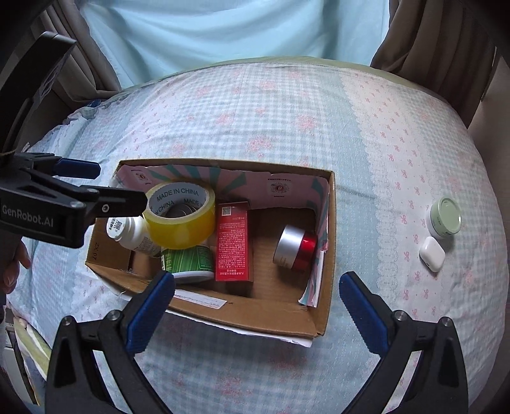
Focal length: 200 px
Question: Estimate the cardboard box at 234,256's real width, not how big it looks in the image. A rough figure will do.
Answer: About 4 centimetres, judging by the image.

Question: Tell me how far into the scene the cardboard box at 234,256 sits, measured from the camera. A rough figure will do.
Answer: Roughly 23 centimetres.

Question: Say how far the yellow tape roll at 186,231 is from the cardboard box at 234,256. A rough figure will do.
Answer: The distance is about 7 centimetres.

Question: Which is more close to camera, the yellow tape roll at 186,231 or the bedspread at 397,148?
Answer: It looks like the yellow tape roll is nearer.

